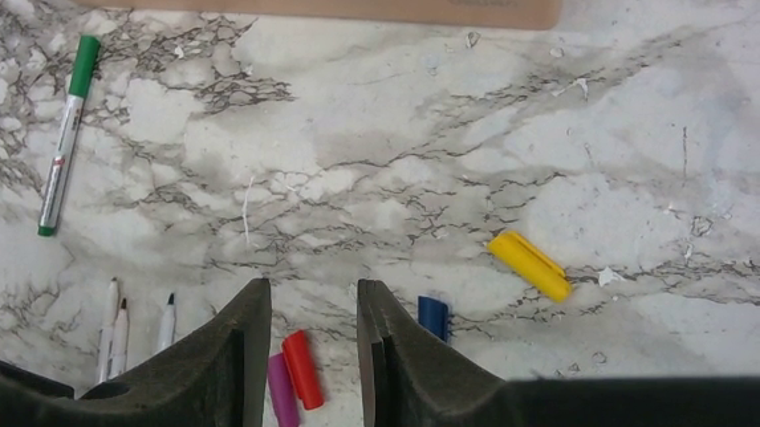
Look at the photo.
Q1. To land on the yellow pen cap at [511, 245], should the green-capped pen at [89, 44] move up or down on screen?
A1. down

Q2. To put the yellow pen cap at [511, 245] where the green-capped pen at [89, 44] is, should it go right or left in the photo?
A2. left

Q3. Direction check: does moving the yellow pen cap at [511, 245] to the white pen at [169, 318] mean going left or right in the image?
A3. left

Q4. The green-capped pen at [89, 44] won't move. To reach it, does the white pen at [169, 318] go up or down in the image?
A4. up

